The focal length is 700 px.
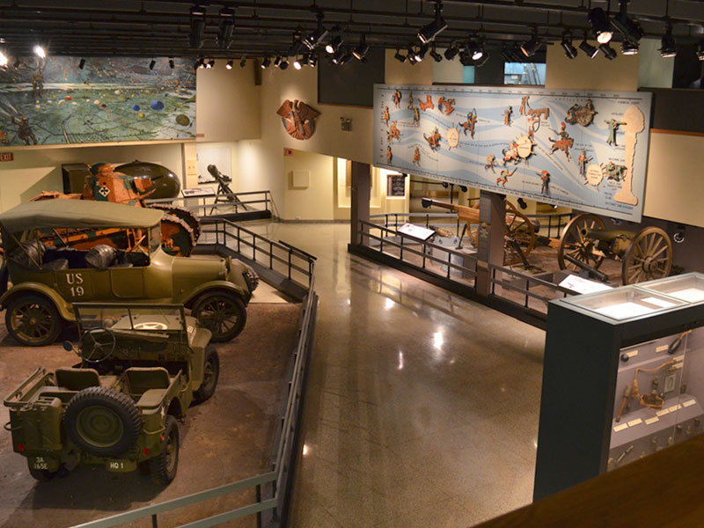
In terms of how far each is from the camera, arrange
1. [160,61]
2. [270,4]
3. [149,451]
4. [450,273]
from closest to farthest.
[149,451], [270,4], [450,273], [160,61]

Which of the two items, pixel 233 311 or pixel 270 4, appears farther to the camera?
pixel 233 311

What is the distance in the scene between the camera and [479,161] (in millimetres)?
14133

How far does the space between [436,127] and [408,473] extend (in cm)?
902

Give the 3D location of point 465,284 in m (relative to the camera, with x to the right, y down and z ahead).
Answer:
(2.41, 0.44, 14.98)

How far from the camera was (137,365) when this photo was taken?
351 inches

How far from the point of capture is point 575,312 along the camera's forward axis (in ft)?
19.8

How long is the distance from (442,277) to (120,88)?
11.5m

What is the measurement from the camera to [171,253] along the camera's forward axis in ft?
49.2

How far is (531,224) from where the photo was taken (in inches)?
661

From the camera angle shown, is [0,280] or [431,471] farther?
[0,280]

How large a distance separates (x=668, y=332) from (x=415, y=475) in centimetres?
334

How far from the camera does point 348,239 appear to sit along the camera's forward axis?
20.4 metres

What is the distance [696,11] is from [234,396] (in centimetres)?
837

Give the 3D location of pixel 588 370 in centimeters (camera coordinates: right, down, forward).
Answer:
(202, 91, 600)

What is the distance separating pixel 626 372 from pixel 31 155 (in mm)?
19814

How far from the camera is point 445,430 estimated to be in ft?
29.9

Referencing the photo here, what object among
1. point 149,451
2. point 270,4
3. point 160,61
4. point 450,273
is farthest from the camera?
point 160,61

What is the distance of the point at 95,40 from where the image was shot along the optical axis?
1430 centimetres

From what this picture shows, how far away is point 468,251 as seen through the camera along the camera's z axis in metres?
16.1

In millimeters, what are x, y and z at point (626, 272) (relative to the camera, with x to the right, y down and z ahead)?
(4649, 142, 11914)

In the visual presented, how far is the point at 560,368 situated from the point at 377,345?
5.96m

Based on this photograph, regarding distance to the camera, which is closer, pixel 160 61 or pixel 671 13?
pixel 671 13
